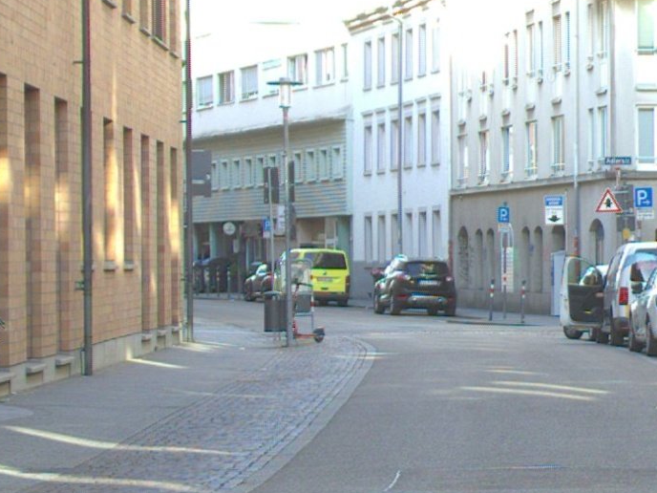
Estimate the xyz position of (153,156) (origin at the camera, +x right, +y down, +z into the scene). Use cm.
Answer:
(-259, -132, 4862)

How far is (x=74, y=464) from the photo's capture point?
24316mm

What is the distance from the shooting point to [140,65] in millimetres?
47386

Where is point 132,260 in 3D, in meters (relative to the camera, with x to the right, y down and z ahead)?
(-2.71, 0.19, 45.37)

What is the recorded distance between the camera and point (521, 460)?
2279cm

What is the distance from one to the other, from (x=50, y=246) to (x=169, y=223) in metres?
14.6

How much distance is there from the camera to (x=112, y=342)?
42643mm

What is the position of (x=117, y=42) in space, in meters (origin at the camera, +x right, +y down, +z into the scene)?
(-2.70, -2.61, 42.49)

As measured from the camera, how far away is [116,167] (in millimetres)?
42486

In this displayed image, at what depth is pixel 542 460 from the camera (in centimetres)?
2275

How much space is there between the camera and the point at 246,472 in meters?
22.6

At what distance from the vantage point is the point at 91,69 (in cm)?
4069

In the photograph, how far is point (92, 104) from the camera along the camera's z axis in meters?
41.8
